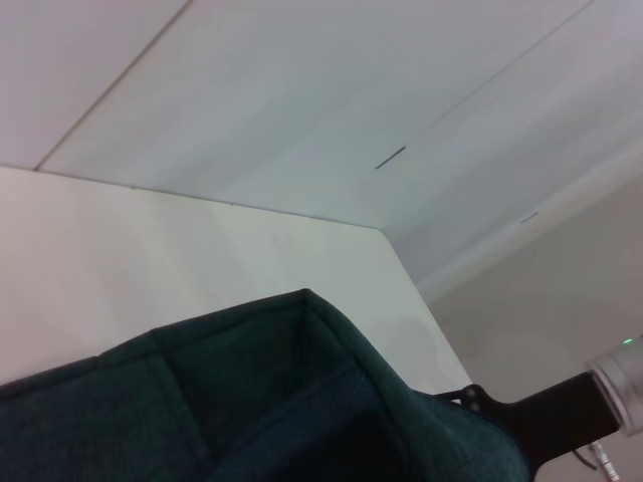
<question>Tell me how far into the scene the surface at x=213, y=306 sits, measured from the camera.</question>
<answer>Around 516 millimetres.</answer>
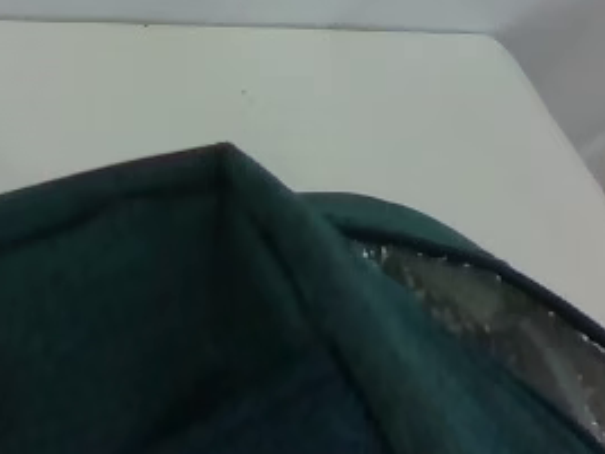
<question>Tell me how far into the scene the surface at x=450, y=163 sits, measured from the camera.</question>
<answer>Around 780 millimetres.</answer>
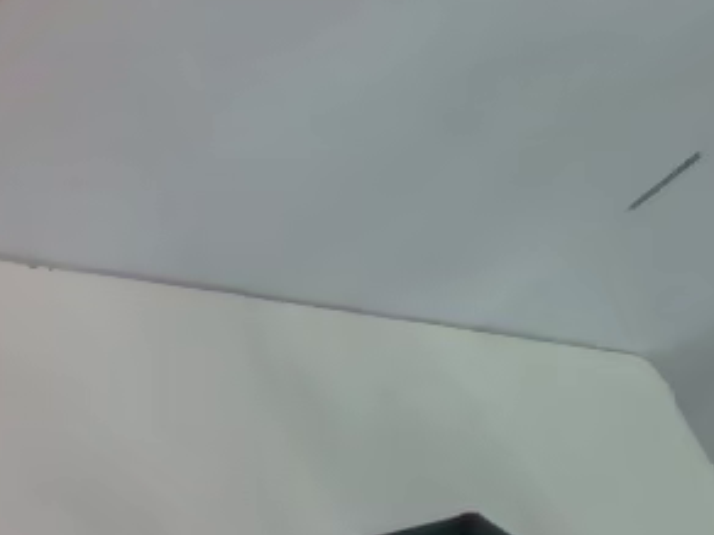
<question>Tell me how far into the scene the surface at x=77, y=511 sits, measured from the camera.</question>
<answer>Around 464 millimetres.</answer>
